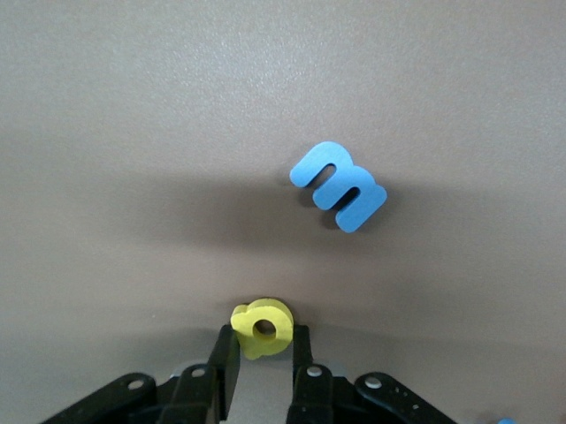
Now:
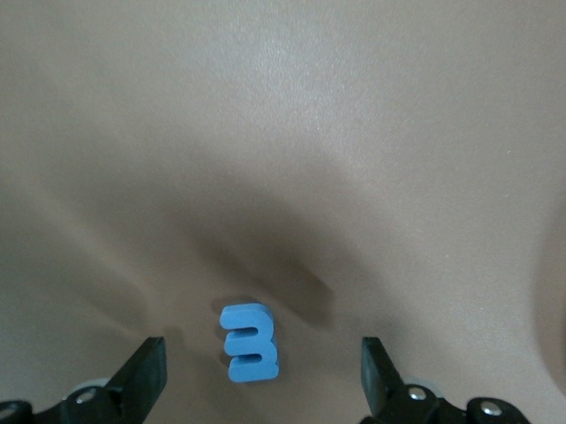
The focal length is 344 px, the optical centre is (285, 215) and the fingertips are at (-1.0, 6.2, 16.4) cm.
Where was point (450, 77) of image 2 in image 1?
out of view
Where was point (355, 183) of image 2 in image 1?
out of view
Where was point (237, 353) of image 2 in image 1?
[333, 202]
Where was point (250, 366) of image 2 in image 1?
[354, 204]
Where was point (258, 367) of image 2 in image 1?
[363, 201]
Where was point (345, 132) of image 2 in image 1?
out of view
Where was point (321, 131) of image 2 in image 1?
out of view
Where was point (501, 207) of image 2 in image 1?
out of view
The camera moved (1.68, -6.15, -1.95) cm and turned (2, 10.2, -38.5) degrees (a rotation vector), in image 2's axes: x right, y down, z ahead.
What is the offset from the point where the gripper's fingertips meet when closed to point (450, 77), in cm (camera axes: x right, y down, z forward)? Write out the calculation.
Same point in image 1: out of view, so can't triangulate
Estimated depth ≈ 14.8 cm
Right of the camera = (x − centre x) × depth ÷ focal length = (450 − 285) × 14.8 ÷ 344 = 7.1 cm
Down from the camera = (y − centre y) × depth ÷ focal length = (77 − 215) × 14.8 ÷ 344 = -5.9 cm
Offset = (right, down, depth) − fingertips = (7.1, -5.9, 14.8) − (-1.0, 6.2, 16.4) = (8.1, -12.1, -1.6) cm
Between the fingers? no
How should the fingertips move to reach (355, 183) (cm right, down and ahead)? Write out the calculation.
Same point in image 1: out of view, so can't triangulate
Estimated depth ≈ 15.5 cm
Right of the camera = (x − centre x) × depth ÷ focal length = (355 − 285) × 15.5 ÷ 344 = 3.2 cm
Down from the camera = (y − centre y) × depth ÷ focal length = (183 − 215) × 15.5 ÷ 344 = -1.4 cm
Offset = (right, down, depth) − fingertips = (3.2, -1.4, 15.5) − (-1.0, 6.2, 16.4) = (4.2, -7.6, -0.9) cm
Between the fingers? no
